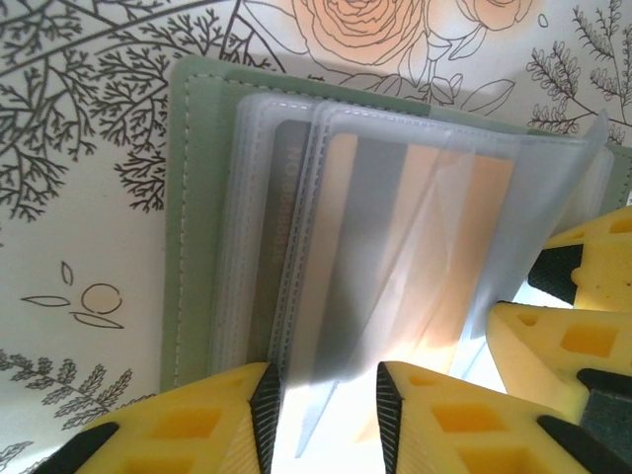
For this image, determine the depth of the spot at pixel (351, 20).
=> 8.5 cm
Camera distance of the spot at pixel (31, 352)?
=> 7.8 cm
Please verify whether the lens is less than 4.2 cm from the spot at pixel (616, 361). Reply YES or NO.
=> NO
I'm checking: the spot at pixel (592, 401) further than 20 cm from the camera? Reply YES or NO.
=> NO
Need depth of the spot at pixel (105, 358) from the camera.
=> 8.5 cm
